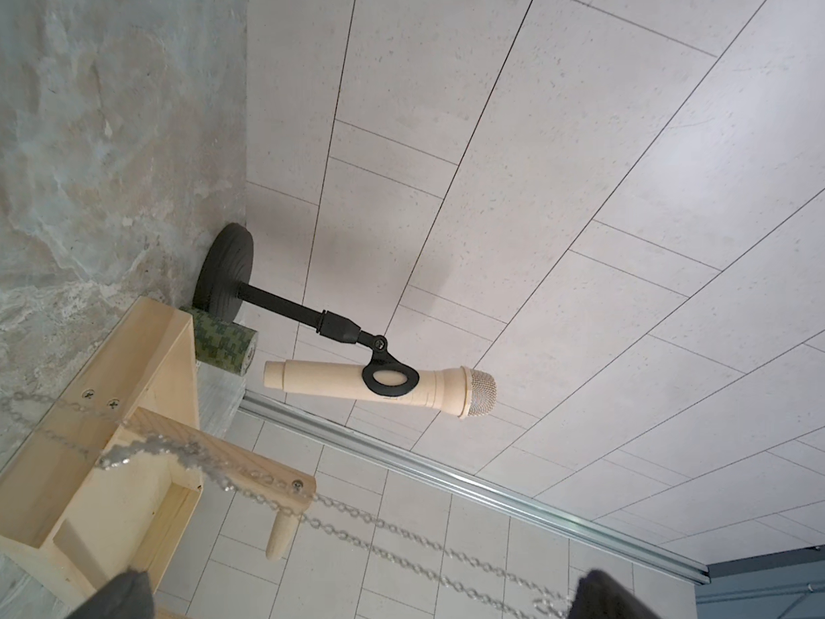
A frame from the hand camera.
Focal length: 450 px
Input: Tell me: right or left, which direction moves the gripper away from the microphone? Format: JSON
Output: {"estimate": "left"}
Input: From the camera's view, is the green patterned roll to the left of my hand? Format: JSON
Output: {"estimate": true}
